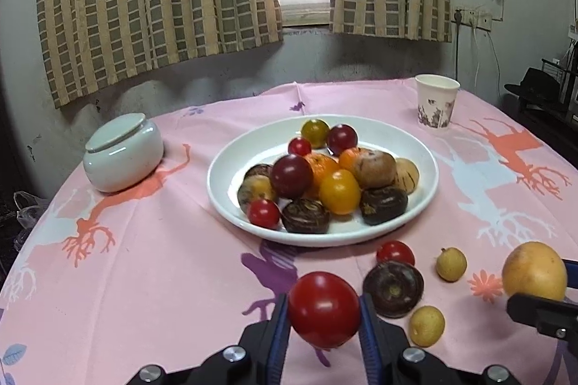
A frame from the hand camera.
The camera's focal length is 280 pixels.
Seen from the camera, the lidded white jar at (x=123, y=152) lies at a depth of 307 millimetres.
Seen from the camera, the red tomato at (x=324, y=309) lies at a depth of 102 millimetres.
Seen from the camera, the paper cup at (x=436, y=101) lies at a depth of 371 millimetres.
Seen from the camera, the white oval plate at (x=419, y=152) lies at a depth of 317 millimetres.
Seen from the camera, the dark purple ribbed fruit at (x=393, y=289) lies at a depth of 188 millimetres.
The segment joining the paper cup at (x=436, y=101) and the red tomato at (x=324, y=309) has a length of 389 millimetres.
